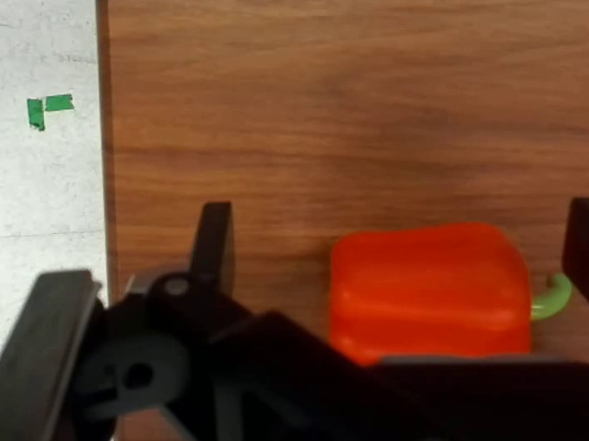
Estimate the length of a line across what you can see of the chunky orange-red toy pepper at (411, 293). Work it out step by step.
Actual span: about 5.7 cm
Edge pixels: (328, 298), (531, 286)
Span in pixels = sqrt((531 - 328)^2 + (298 - 286)^2) = 203 px
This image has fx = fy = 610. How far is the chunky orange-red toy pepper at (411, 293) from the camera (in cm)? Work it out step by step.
Depth = focal length * actual span / span in pixels = 610 * 5.7 / 203 = 17.1 cm
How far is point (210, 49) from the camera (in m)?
0.20
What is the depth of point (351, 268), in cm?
17.7
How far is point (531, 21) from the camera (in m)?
0.20
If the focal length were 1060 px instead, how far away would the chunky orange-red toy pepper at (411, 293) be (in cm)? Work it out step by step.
Depth = focal length * actual span / span in pixels = 1060 * 5.7 / 203 = 29.8 cm
